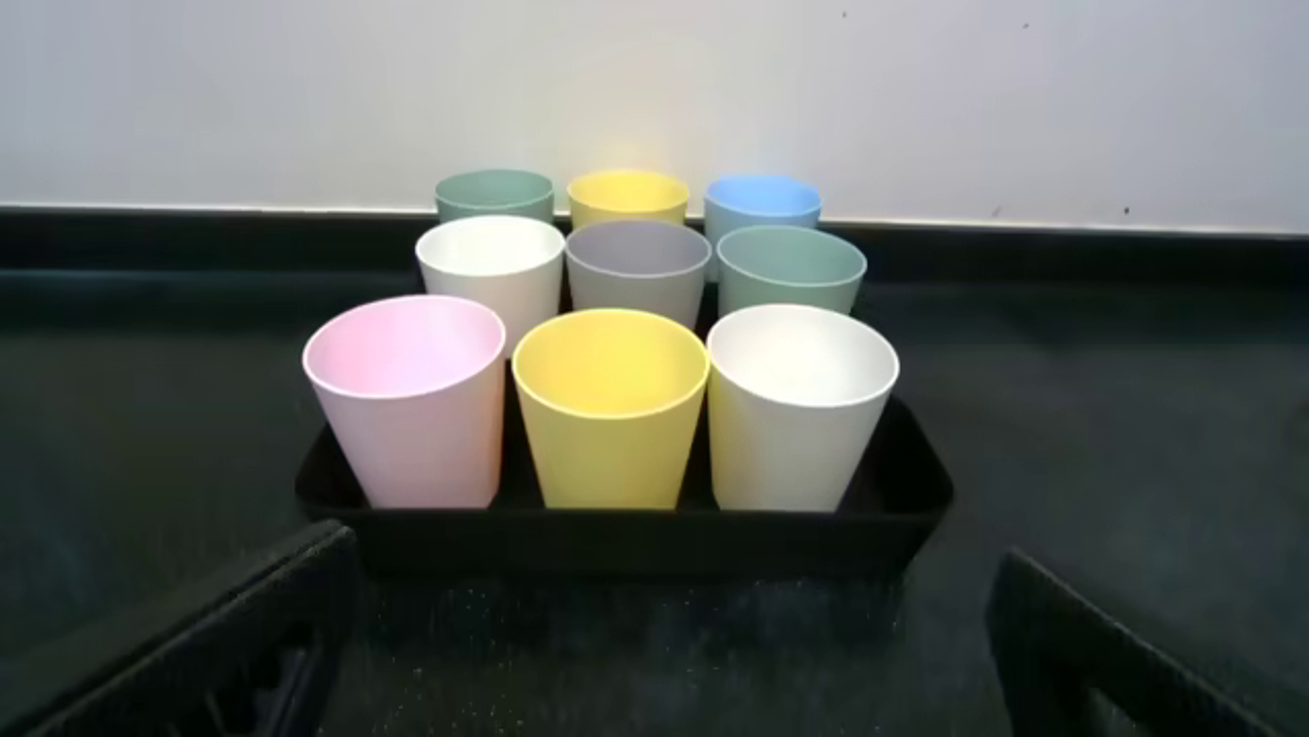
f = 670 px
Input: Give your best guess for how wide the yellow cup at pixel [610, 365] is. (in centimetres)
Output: about 6.5 cm
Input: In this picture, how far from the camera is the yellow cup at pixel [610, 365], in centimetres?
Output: about 29.5 cm
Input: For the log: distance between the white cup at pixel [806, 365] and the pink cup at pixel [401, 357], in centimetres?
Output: about 18.4 cm
